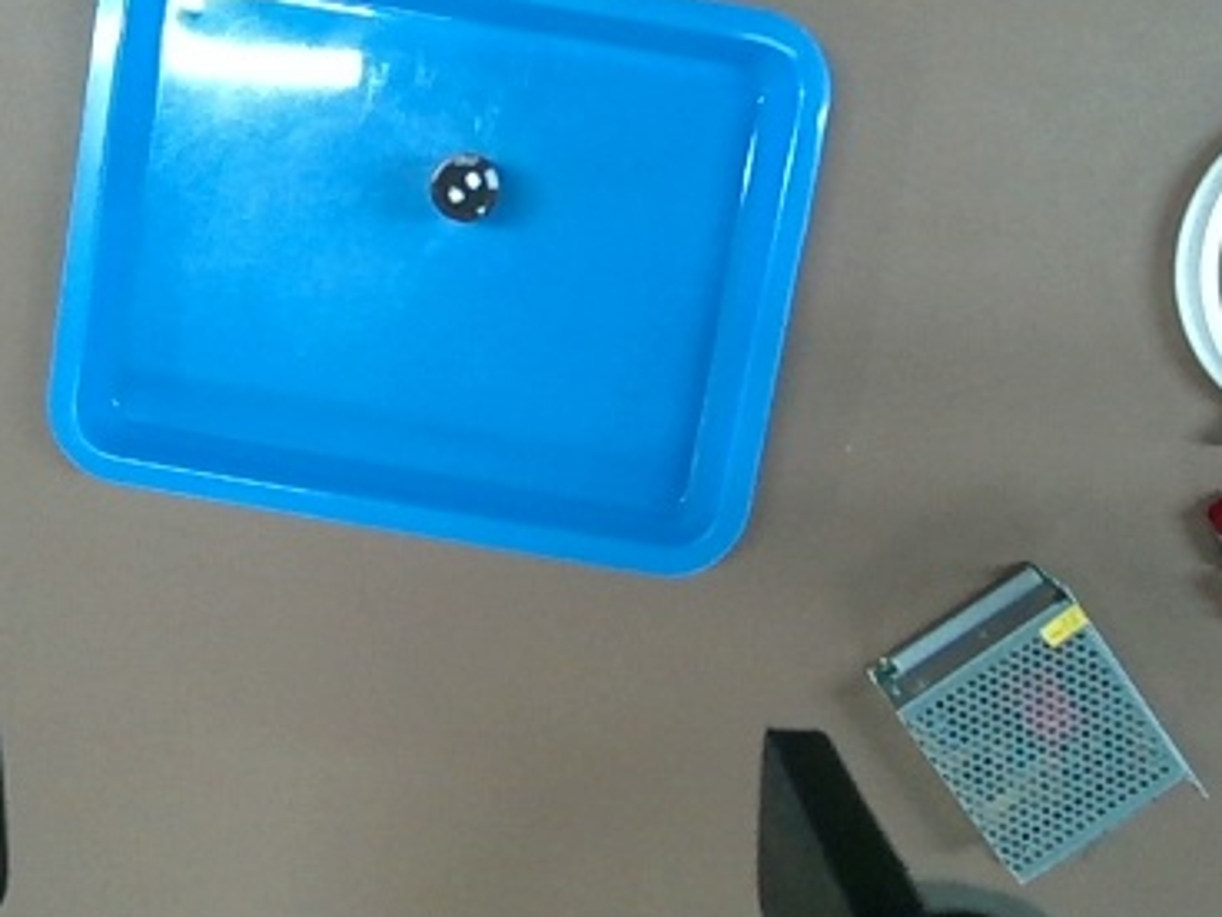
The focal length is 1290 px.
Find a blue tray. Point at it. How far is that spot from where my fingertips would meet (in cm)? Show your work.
Where the fingertips would meet: pixel (381, 800), depth ≈ 16.4 cm
Blue tray: pixel (300, 330), depth ≈ 62.6 cm
Forward = object depth − fingertip depth = 62.6 − 16.4 = 46.2 cm
Right of the fingertips ≈ -6.8 cm
Down from the fingertips ≈ -5.4 cm
Straight-line distance = √(forward² + right² + down²) = √(46.2² + (-6.8)² + (-5.4)²) = 47.0 cm
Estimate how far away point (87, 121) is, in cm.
59.4
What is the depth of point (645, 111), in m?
0.61
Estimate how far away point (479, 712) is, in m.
0.65
